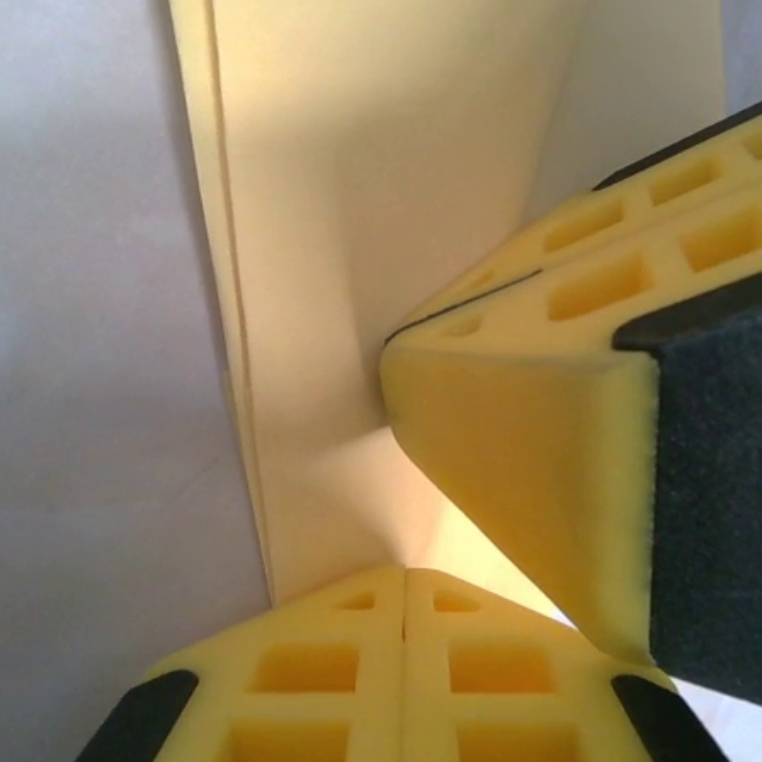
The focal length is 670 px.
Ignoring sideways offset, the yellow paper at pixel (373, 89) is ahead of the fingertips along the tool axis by 16 millimeters.
